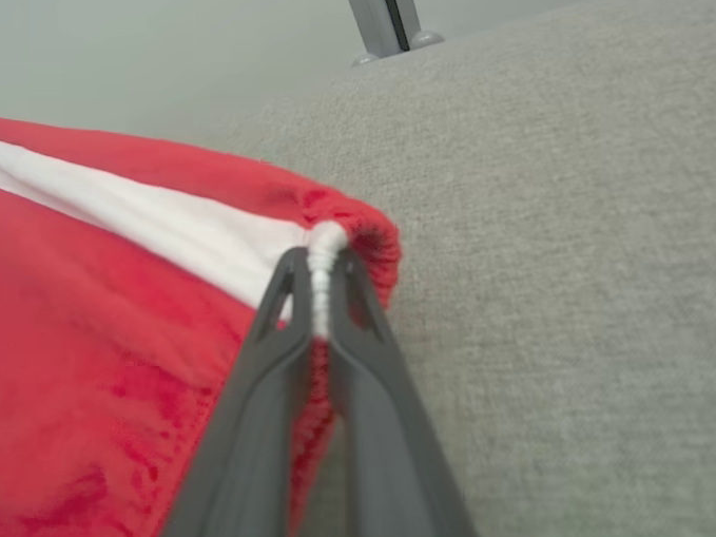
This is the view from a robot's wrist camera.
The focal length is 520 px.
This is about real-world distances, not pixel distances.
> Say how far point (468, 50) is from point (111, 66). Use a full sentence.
The distance from point (468, 50) to point (111, 66) is 542 mm.
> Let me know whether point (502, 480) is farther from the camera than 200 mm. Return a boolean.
false
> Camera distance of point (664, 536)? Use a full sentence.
Point (664, 536) is at a depth of 97 mm.
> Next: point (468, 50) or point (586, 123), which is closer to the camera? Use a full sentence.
Of point (468, 50) and point (586, 123), nearest the camera position is point (586, 123).
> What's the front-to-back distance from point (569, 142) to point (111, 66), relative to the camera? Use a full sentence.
Compared with point (569, 142), point (111, 66) is farther from the lens by 450 mm.
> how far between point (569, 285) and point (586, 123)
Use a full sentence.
The 3D distance between point (569, 285) and point (586, 123) comes to 73 mm.
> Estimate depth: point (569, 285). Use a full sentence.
Point (569, 285) sits 138 mm from the camera.
